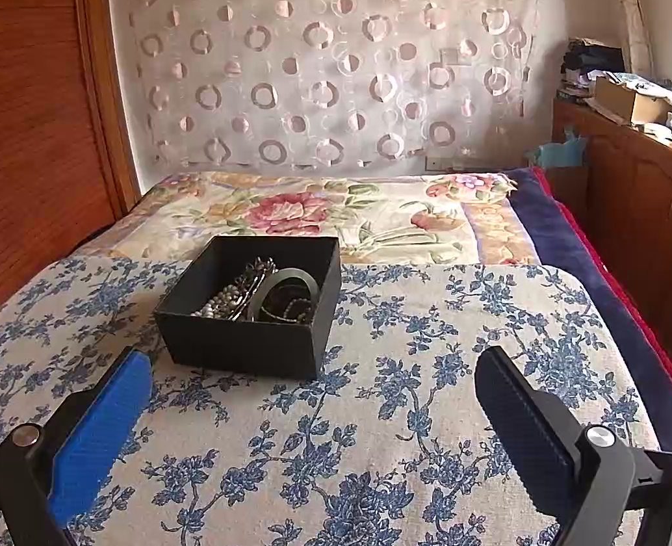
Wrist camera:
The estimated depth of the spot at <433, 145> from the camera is 207.0 centimeters.
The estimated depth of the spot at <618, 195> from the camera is 136.5 centimeters.
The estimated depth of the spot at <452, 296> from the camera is 37.5 centimeters.
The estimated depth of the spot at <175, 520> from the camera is 19.8 centimeters.
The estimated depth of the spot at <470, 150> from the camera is 203.9 centimeters.
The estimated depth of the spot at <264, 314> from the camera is 33.8 centimeters.
